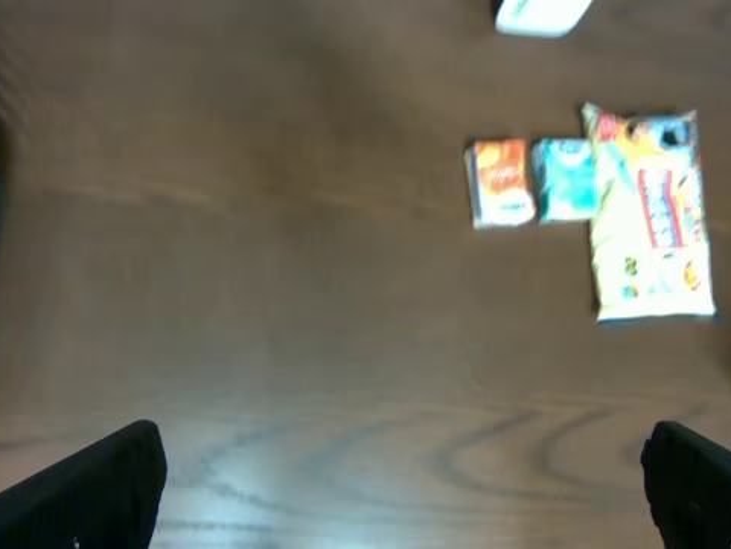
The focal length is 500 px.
1. Please report the distance between the lens and the yellow wipes packet seen at (651, 246).
461 millimetres
2. Can u tell how long the yellow wipes packet seen at (651, 246) is
190 millimetres
